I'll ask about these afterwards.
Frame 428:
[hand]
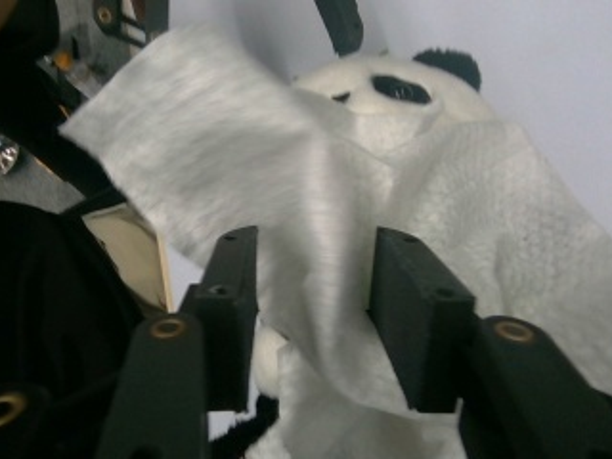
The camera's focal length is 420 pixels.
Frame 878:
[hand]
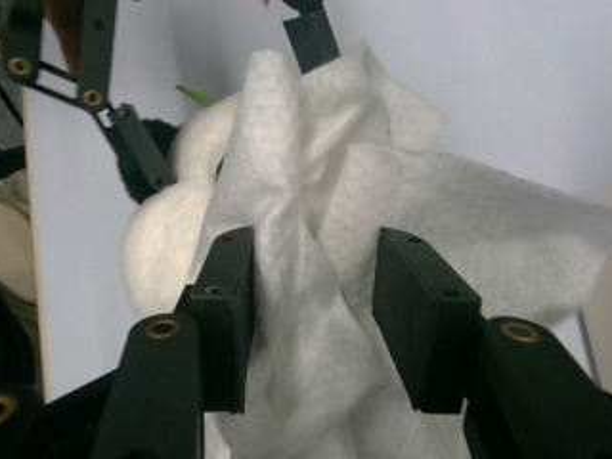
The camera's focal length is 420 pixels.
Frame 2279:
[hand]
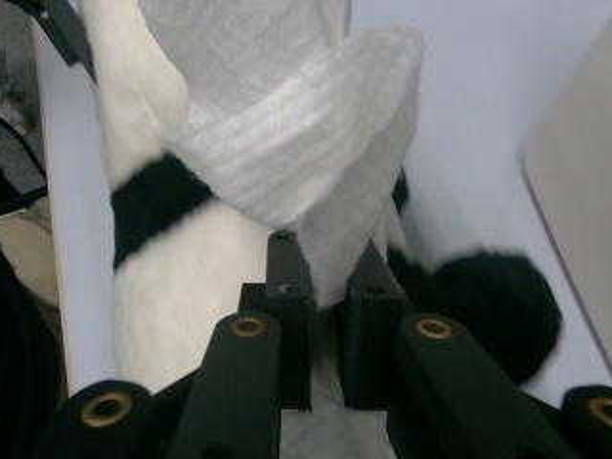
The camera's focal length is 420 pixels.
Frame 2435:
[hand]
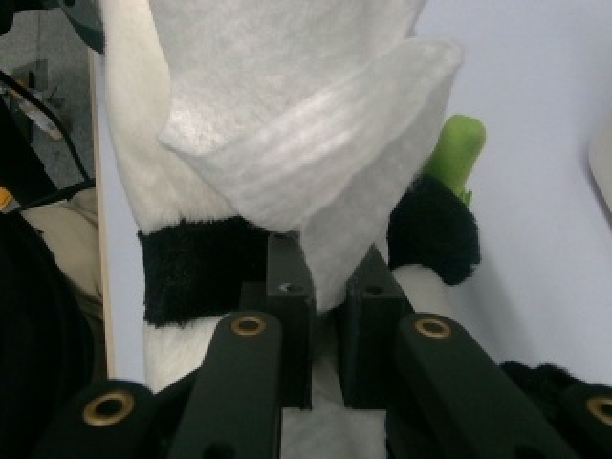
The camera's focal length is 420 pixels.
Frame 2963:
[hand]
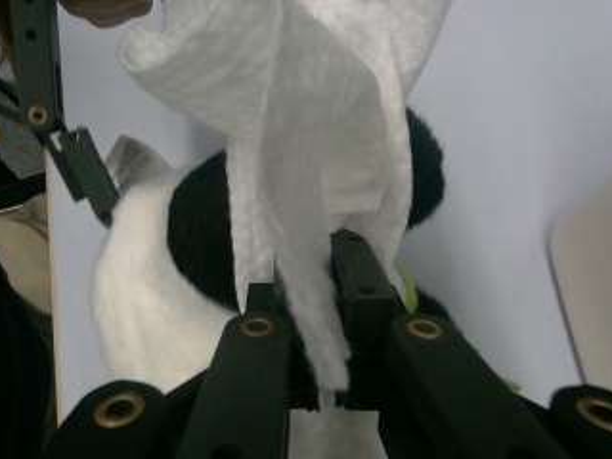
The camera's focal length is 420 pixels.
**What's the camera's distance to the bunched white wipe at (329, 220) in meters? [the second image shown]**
0.112 metres or so.

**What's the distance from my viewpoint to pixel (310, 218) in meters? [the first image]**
Looks like 0.113 metres.

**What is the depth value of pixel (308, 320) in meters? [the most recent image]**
About 0.078 metres from the camera.

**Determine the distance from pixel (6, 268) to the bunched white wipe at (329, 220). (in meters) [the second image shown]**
0.328 metres

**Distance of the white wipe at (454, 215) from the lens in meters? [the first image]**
Around 0.131 metres.

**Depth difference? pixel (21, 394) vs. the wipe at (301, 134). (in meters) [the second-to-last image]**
About 0.206 metres.

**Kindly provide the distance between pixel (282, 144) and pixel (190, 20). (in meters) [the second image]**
The distance is about 0.230 metres.

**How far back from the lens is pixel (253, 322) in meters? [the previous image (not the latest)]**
It's 0.073 metres away.

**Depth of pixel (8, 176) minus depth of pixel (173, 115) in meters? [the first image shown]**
Roughly 1.063 metres farther from the camera.

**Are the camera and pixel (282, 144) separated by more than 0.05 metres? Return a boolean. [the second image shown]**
True

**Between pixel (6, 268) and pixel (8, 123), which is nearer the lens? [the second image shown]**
Pixel (6, 268) is in front.

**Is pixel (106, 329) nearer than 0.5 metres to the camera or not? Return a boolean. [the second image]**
True

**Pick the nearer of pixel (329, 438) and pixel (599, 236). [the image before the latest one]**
I'd say pixel (329, 438).

